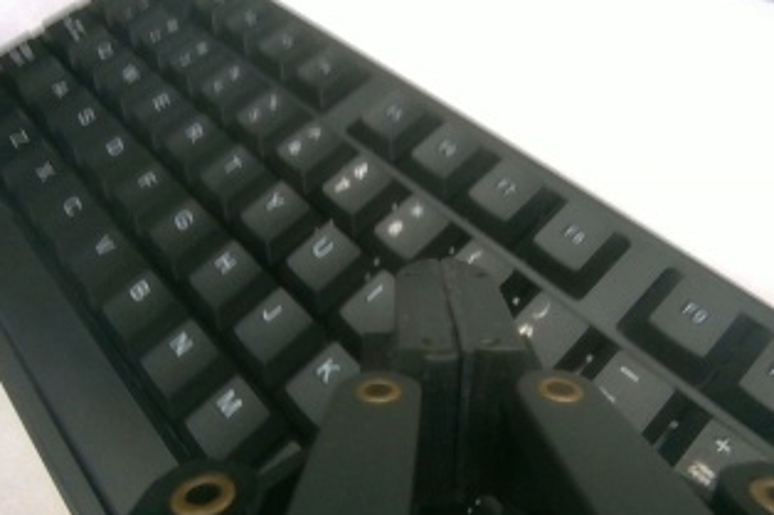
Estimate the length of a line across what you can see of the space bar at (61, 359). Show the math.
Actual size ~ 1.6 cm
Edges: (32, 378), (92, 340)
Size in pixels = sqrt((92 - 32)**2 + (378 - 340)**2) = 71 px
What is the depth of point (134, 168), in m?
0.142
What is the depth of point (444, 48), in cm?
18.2
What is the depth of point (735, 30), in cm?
17.1
